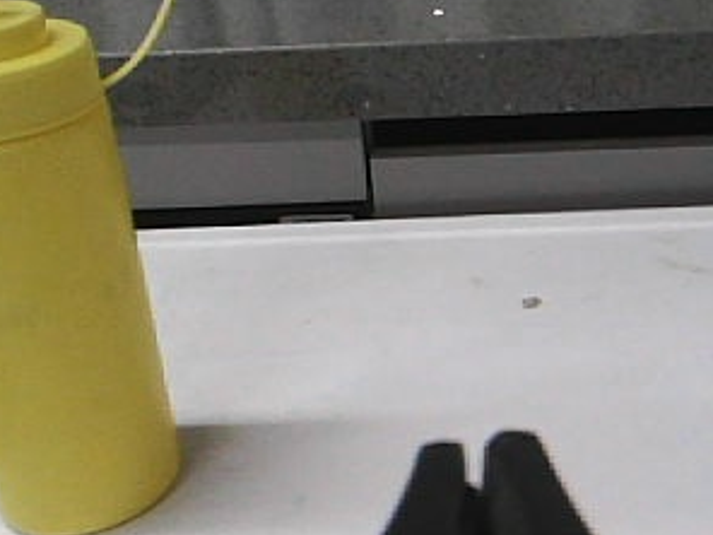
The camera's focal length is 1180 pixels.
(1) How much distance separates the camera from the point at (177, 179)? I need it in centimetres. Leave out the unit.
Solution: 62.7
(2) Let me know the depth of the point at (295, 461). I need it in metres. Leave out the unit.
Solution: 0.440
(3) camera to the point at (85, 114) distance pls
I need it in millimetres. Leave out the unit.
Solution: 361
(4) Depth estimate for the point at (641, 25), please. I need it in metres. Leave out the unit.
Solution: 0.553
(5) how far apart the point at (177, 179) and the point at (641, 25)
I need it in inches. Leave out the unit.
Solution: 9.9
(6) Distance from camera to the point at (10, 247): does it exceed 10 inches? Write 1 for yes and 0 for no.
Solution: 1
